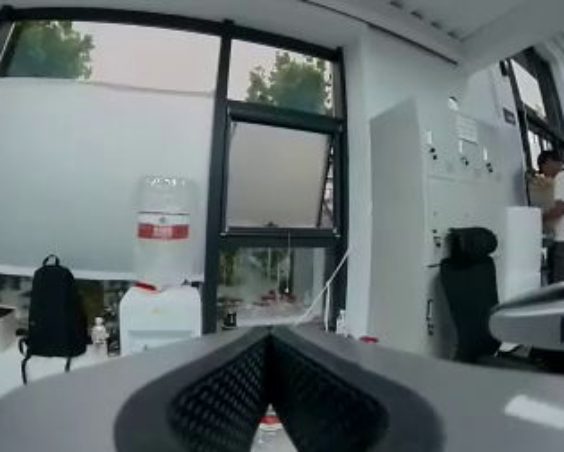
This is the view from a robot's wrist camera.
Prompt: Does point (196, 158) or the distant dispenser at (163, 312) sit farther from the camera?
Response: point (196, 158)

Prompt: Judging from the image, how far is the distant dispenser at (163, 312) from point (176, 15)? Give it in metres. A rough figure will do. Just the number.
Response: 2.0

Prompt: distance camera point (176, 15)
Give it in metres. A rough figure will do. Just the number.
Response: 1.5

